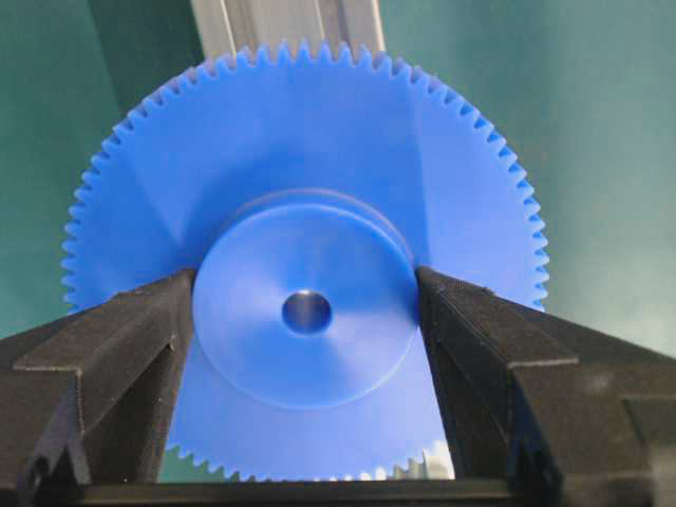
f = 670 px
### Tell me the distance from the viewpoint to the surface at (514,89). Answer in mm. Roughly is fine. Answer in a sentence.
Relative to the camera, the surface at (514,89) sits at a depth of 245 millimetres.

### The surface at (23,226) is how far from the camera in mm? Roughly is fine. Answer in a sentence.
The depth at the surface at (23,226) is 277 millimetres.

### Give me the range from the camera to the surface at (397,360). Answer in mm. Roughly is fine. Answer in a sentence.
Looking through the camera, the surface at (397,360) is about 162 millimetres away.

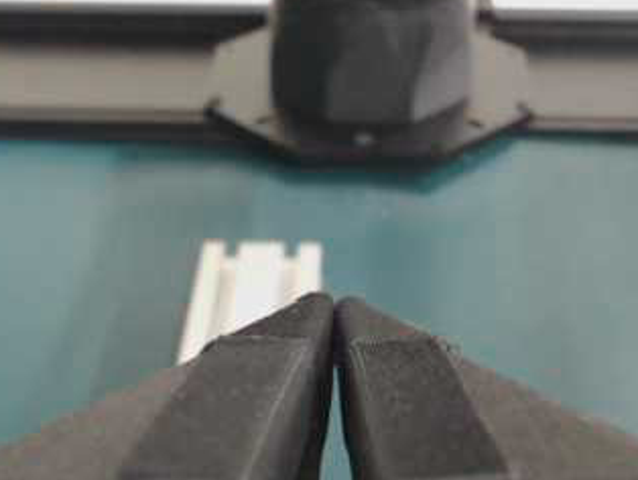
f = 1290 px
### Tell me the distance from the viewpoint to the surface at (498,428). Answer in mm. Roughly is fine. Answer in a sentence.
Relative to the camera, the surface at (498,428) sits at a depth of 109 millimetres.

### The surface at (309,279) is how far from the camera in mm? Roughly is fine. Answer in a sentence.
The depth at the surface at (309,279) is 648 millimetres.

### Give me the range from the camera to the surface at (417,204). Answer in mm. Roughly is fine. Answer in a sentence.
Looking through the camera, the surface at (417,204) is about 758 millimetres away.

